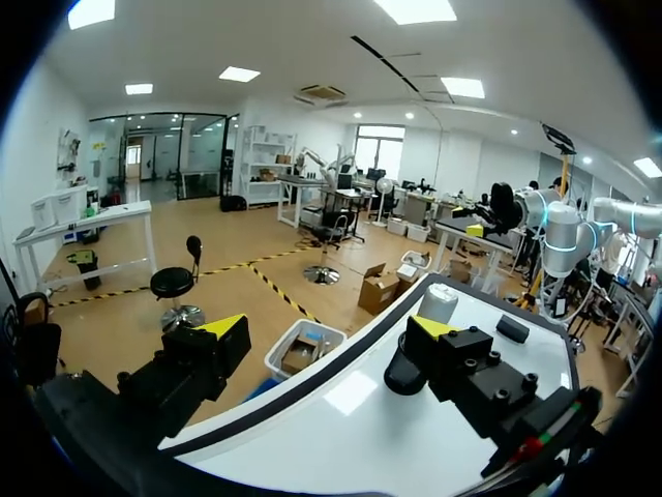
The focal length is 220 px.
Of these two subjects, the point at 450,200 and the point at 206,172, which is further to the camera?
the point at 206,172

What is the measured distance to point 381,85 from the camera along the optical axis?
2.950 m

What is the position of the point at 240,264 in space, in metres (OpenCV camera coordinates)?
(-0.986, 0.247, 2.243)

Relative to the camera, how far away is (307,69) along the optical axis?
2.720 meters

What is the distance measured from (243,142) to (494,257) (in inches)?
207.47

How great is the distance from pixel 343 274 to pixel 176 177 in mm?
5363

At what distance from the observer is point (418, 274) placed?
1955mm

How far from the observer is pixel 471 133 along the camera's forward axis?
3831 millimetres

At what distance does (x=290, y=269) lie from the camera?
7.513 ft

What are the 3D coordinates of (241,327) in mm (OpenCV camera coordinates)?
(-44, 42, 95)

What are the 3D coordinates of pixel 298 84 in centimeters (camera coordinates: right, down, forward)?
(-62.4, -303.9, 339.7)

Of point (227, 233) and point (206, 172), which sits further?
point (206, 172)

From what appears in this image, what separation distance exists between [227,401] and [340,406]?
0.995 meters

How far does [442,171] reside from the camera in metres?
4.616

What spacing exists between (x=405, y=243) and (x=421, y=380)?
3467 millimetres

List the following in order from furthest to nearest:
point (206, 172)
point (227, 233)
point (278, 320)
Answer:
point (206, 172) → point (227, 233) → point (278, 320)

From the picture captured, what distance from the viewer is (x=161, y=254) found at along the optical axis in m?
2.119

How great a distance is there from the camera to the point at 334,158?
6.042 meters

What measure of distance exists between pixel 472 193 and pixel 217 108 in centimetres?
690.3

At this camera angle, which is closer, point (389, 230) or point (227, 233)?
point (227, 233)

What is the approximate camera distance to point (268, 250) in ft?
8.858

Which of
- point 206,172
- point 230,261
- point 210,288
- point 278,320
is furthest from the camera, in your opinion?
point 206,172

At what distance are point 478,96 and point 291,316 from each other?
12.183 feet
